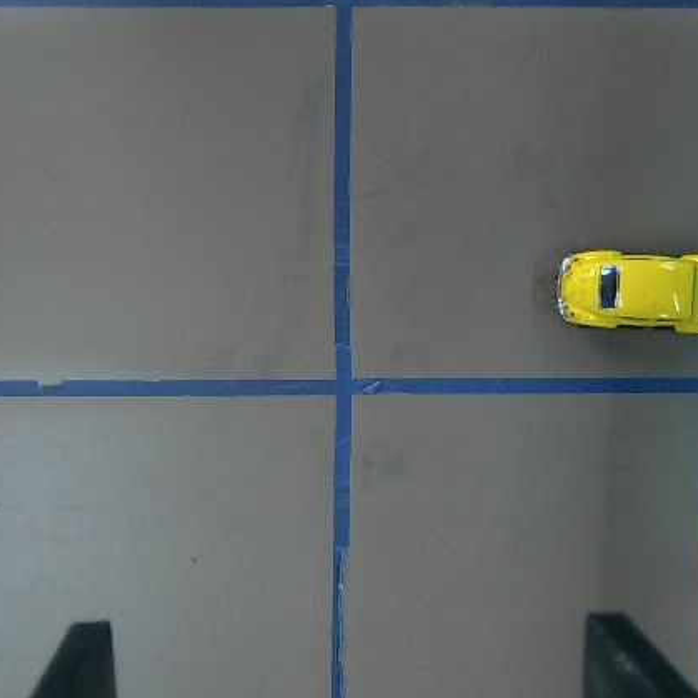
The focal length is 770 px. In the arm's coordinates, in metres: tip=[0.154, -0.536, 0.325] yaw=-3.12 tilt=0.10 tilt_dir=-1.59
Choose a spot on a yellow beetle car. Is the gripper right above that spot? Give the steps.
Yellow beetle car: at (610, 289)
Where the gripper would land: (306, 451)
Error right in the image ≈ 0.179 m
Error up in the image ≈ 0.095 m
Image right, in the arm's axes = (cos(yaw), sin(yaw)) = (cos(-3.12), sin(-3.12)) = (-1.000, -0.022)
Image up, in the arm's axes = (-sin(yaw), cos(yaw)) = (0.022, -1.000)
Move = error right × image right + error up × image up = 0.179 × (-1.000, -0.022) + 0.095 × (0.022, -1.000) = (-0.177, -0.099) m
Target = tip + move = (0.154, -0.536) + (-0.177, -0.099) = (-0.023, -0.635) m
Length of the move = √((-0.177)² + (-0.099)²) = 0.203 m
Lined up (within 0.02 m)? 0.203 ≥ 0.02, so no
